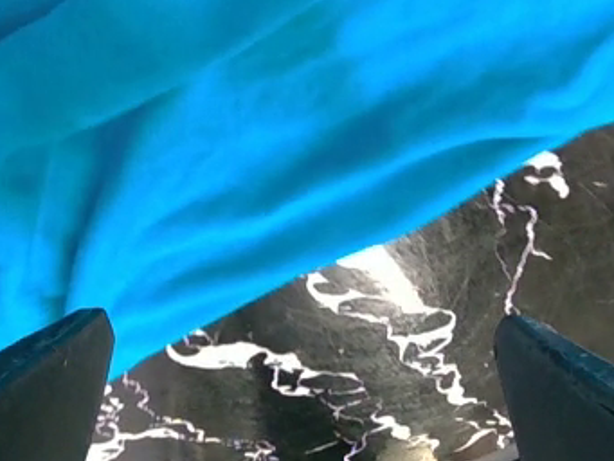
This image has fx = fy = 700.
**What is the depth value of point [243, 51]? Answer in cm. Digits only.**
16.0

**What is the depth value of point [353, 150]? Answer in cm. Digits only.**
18.2

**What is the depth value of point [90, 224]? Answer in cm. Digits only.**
18.2

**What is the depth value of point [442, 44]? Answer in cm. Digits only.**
17.0

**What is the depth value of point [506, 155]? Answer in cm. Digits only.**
18.9

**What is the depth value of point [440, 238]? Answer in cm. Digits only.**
22.9

